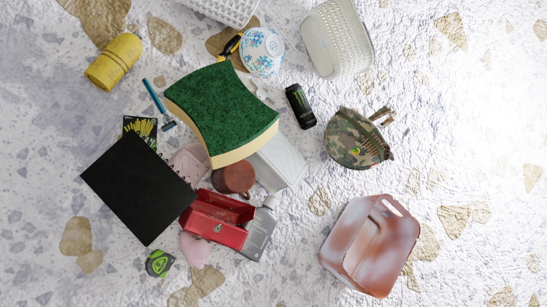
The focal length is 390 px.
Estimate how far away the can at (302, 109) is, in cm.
115.4
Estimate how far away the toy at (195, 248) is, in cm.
97.5
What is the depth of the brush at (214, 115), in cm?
97.4
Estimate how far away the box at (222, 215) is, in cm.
97.3
